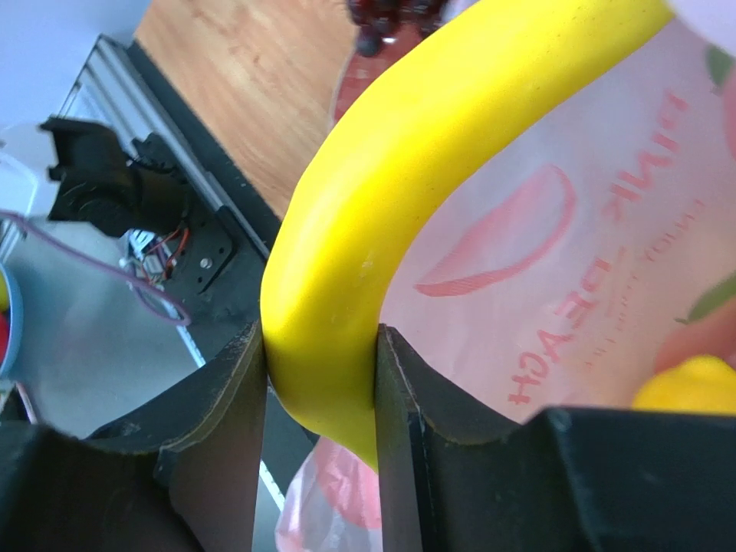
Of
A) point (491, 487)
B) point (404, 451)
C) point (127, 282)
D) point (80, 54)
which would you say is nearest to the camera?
point (491, 487)

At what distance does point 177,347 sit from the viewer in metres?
0.500

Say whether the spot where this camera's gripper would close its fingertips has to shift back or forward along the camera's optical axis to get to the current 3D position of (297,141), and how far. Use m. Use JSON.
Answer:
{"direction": "forward", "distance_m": 0.296}

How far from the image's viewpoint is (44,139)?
0.367 metres

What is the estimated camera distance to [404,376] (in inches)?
3.89

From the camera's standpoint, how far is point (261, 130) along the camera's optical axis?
0.469 metres

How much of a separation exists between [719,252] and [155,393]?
0.495m

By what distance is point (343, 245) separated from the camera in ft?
0.365

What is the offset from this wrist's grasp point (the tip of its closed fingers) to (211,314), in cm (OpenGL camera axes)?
(-14.0, -2.2, -33.0)

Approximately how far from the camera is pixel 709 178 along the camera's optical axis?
0.258 metres

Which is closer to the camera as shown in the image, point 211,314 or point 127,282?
point 211,314

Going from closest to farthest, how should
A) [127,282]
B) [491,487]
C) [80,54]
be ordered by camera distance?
[491,487] → [127,282] → [80,54]

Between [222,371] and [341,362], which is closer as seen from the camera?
[222,371]

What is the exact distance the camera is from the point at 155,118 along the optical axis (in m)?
0.553

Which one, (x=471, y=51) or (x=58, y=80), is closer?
(x=471, y=51)

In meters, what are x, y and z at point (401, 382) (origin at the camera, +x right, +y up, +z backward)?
(0.006, -0.020, -0.095)

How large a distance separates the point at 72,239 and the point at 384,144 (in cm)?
64.2

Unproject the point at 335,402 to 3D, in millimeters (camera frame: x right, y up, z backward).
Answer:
(-9, -34, -135)

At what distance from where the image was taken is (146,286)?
0.510m

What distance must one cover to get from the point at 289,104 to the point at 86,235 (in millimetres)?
339

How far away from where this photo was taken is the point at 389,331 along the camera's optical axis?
130 mm

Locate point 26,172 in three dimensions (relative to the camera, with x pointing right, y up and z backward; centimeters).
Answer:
(-25.7, 7.8, -34.5)

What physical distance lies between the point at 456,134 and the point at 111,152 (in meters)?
0.391

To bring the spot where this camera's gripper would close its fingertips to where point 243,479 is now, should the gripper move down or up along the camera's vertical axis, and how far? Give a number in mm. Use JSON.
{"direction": "down", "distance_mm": 25}

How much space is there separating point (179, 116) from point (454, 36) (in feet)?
1.672

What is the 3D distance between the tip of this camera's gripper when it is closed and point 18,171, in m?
0.326

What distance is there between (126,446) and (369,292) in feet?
0.270
